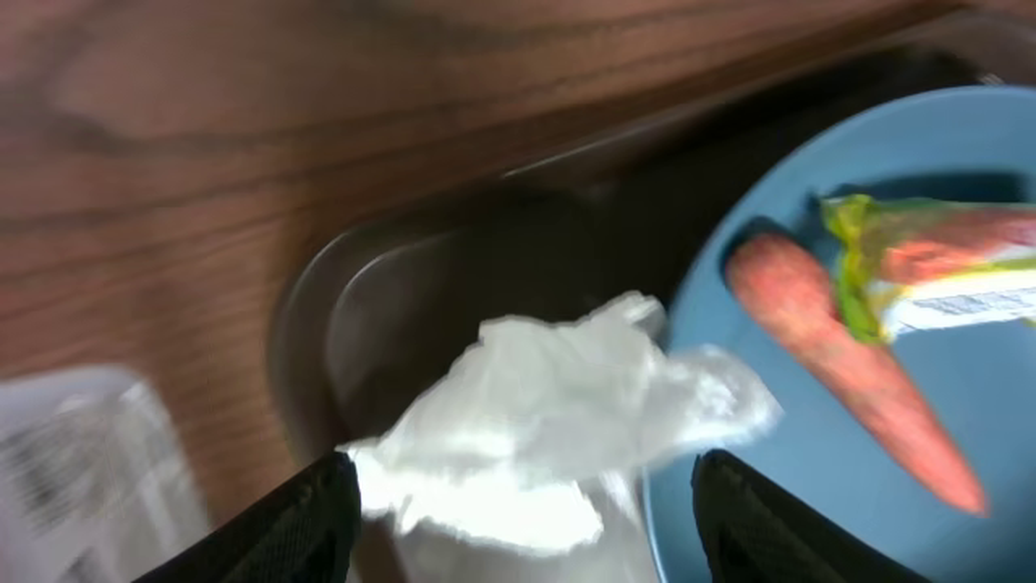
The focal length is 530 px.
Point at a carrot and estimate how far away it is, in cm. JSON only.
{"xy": [779, 282], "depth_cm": 16.3}
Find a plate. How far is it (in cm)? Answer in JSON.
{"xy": [941, 144], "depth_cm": 16.8}
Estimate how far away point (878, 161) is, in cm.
17.5
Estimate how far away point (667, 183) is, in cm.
18.8
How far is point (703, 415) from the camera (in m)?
0.120
